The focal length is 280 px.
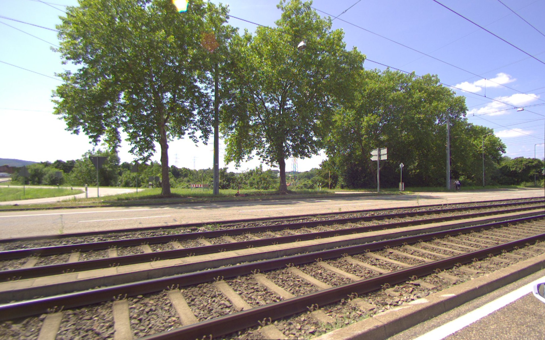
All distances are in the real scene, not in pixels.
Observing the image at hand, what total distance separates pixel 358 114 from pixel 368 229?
36.8m

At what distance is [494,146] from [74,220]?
200 ft

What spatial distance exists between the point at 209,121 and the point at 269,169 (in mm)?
29031

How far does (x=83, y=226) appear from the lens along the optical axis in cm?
821

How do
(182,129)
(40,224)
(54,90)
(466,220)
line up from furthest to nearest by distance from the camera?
(182,129) → (54,90) → (466,220) → (40,224)

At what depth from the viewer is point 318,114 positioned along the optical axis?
2939 cm

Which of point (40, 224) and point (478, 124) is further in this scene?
point (478, 124)

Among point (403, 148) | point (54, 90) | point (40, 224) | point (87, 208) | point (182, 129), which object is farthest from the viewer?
point (403, 148)

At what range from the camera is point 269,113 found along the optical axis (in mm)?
24541

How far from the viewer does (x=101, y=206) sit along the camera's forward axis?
14554 mm

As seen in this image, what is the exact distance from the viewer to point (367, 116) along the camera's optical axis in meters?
36.9

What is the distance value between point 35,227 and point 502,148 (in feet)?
206

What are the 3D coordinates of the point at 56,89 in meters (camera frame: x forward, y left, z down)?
(16.62, 12.95, -4.72)

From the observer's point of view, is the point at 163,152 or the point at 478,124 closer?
the point at 163,152

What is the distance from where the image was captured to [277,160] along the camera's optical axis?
27197 mm

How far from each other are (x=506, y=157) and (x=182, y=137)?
67.0m

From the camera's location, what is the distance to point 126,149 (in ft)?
66.2

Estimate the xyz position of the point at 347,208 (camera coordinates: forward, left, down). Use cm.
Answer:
(1281, -336, 161)

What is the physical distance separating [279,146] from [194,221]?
17.0 m

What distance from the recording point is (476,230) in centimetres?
869

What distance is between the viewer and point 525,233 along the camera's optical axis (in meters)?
8.25

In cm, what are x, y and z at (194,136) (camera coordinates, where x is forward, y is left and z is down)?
(2400, 688, -294)

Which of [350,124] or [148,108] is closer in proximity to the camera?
[148,108]
